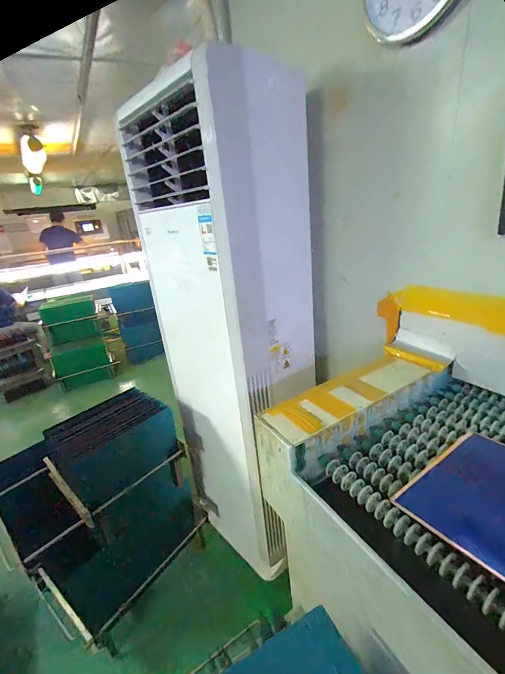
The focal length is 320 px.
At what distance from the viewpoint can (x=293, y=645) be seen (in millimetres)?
533

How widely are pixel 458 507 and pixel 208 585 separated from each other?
1432 millimetres

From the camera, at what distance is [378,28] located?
83.1cm

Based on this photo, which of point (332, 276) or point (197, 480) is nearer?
point (332, 276)

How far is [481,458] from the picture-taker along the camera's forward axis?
651 mm

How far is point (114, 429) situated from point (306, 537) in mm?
912

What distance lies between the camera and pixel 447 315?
92.4 cm

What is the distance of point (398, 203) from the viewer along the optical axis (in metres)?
1.17

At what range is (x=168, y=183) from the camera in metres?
1.07

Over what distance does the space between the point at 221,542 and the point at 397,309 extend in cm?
143.5

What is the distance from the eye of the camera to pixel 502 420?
787 millimetres

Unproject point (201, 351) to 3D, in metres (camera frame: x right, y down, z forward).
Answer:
(-0.247, 0.071, 1.523)

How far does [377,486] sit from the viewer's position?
64.4 centimetres

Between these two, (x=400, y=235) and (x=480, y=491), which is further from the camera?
(x=400, y=235)

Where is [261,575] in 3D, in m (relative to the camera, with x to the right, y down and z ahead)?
(0.043, 1.113, 1.484)

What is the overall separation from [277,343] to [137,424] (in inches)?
27.75

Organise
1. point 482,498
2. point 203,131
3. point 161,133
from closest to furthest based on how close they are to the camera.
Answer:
1. point 482,498
2. point 203,131
3. point 161,133

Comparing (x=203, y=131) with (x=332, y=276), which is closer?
(x=203, y=131)

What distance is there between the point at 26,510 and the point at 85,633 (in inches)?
22.06

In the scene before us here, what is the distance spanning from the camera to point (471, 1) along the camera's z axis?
2.250ft

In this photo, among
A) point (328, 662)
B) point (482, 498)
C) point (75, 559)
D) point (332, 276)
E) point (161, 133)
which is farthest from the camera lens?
point (75, 559)

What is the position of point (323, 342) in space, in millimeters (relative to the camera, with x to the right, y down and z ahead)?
(322, 25, 1446)

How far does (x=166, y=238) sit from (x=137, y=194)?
266 mm
